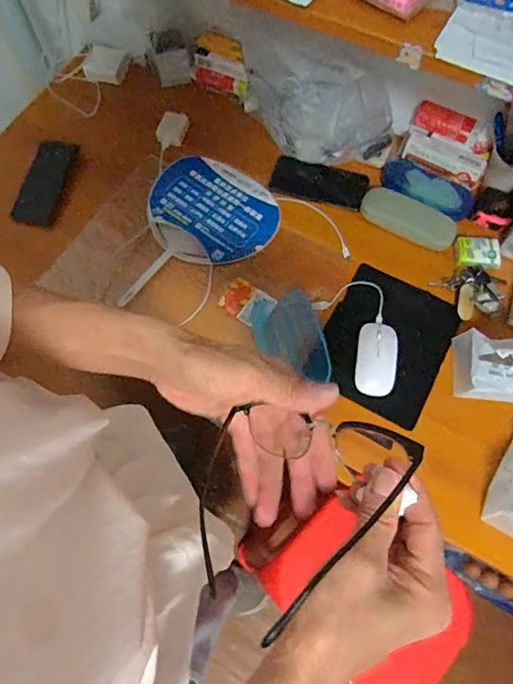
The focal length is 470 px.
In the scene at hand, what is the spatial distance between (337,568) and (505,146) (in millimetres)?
668

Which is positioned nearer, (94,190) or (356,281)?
(356,281)

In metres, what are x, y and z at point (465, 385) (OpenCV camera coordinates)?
(0.289, 0.058, 0.646)

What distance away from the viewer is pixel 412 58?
1.422ft

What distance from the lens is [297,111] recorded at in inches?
30.32

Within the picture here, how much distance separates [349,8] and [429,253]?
0.397 metres

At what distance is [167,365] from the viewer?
1.106ft

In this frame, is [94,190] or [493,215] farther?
[94,190]

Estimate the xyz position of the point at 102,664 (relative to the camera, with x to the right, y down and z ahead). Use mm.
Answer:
(-84, 174, 263)

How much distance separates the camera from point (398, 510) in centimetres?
30.7

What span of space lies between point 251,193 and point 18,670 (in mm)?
703

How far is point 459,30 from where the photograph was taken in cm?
42.5

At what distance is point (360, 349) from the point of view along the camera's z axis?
68.2 cm

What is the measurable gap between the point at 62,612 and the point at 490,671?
1473 millimetres

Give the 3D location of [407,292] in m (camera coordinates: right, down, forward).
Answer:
(0.236, -0.079, 0.726)

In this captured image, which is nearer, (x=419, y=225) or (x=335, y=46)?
(x=335, y=46)

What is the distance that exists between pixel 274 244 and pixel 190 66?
15.78 inches

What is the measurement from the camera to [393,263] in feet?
2.425

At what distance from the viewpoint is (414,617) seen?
269 millimetres

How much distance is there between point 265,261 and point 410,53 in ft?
1.226

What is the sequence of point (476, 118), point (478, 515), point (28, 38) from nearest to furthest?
point (478, 515) → point (476, 118) → point (28, 38)

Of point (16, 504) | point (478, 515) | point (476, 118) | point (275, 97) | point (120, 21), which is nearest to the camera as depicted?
point (16, 504)

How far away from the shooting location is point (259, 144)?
0.866 m
